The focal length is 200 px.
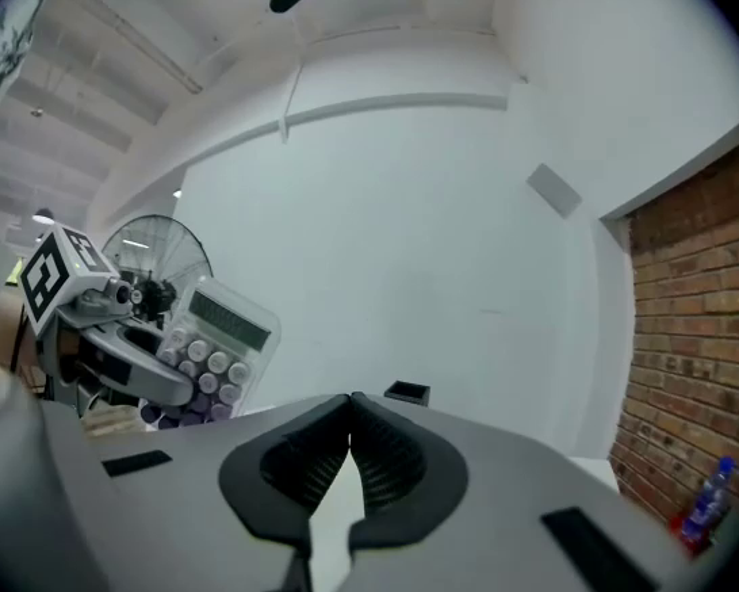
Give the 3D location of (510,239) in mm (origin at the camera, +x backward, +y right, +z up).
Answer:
(-790, 619, 239)

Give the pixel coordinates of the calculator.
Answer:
(215, 339)

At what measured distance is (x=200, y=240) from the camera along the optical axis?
112.8 cm

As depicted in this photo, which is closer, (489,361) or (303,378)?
(489,361)

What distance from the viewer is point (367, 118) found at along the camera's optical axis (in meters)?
0.970

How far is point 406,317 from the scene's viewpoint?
84.0 centimetres

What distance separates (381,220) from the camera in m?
0.898

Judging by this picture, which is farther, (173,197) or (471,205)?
(173,197)

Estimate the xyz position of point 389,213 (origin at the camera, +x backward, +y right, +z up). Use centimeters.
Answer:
(-89.4, 9.4, 37.6)

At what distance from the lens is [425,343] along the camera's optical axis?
2.680 feet

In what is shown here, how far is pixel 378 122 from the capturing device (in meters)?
0.956

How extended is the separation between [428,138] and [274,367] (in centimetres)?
142.1

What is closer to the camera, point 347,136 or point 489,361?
point 489,361

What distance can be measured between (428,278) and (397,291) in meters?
0.141

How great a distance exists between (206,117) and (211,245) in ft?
5.459

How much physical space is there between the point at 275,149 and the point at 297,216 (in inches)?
23.50

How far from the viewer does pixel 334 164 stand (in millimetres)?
975

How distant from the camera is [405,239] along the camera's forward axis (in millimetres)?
871
